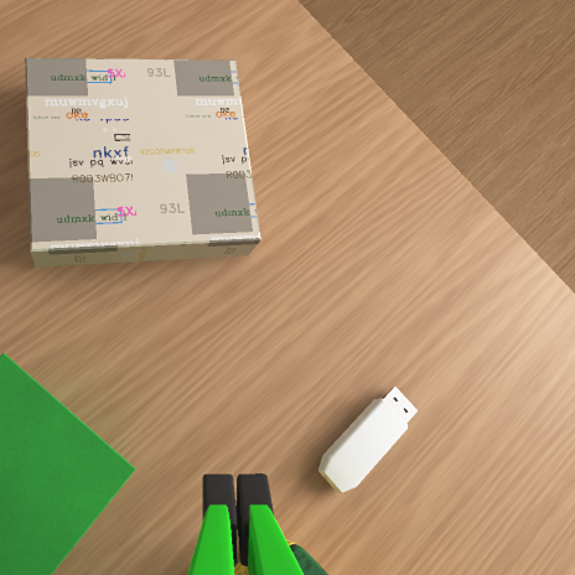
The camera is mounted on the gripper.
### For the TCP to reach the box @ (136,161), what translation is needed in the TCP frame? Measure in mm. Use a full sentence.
To touch the box @ (136,161), the robot must shift its gripper 35 millimetres left, 64 millimetres up and 129 millimetres forward.

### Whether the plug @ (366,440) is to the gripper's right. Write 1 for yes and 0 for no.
1

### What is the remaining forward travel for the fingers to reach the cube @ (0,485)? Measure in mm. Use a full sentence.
In the gripper's forward direction, the gap from the tips to the cube @ (0,485) measures 25 millimetres.

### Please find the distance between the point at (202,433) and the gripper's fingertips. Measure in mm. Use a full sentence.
The point at (202,433) sits 99 millimetres from the gripper's fingertips.

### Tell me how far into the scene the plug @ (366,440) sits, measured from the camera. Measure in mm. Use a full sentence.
The camera is separated from the plug @ (366,440) by 252 millimetres.

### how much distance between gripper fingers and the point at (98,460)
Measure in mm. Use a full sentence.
Measured at the fingertips, my distance to the point at (98,460) is 54 millimetres.

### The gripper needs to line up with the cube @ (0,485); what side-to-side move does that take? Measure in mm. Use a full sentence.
Taken left-right from the claw, the cube @ (0,485) is located 69 millimetres left.

